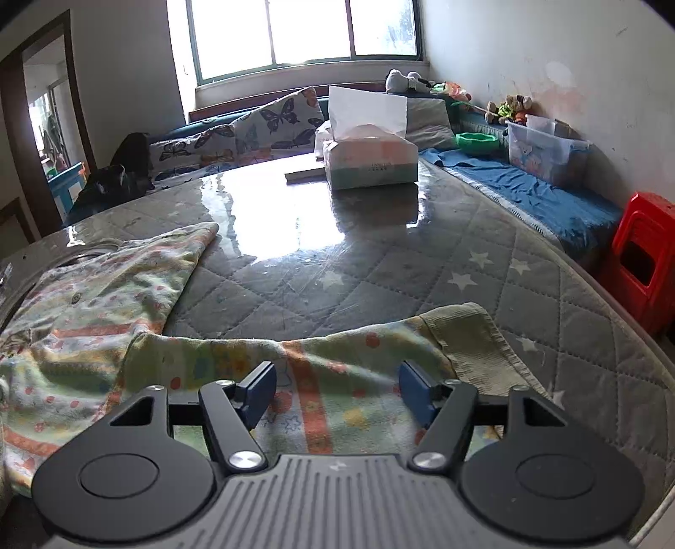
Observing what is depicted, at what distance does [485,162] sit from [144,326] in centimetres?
169.2

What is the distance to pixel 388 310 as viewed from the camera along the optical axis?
0.210 metres

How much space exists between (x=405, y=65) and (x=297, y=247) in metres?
2.885

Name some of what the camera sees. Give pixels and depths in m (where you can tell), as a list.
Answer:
- flat book [303,172]: 0.455 m
- pale patterned baby garment [106,303]: 0.244 m
- red stool [641,261]
- cushioned bench [527,198]: 1.052 m
- glass-topped table [379,261]
- tissue box [371,160]: 0.369 m

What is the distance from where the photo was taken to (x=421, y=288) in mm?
225

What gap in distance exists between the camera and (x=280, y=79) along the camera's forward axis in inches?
84.25

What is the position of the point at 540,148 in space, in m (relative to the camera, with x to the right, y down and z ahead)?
(0.977, -0.695, 1.162)

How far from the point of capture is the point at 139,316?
21.8 cm

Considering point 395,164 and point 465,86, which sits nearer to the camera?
point 395,164

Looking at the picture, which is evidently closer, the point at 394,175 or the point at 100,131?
the point at 394,175

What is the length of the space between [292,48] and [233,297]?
2.846 meters

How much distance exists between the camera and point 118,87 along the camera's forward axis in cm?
138.1

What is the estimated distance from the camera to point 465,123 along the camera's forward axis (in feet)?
5.844

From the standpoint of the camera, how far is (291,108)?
1.642 metres

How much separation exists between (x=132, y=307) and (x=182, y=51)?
2474mm

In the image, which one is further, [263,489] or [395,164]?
[395,164]

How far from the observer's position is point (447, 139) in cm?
168.7

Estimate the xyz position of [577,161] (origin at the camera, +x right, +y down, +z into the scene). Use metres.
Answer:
(1.148, -0.627, 1.074)
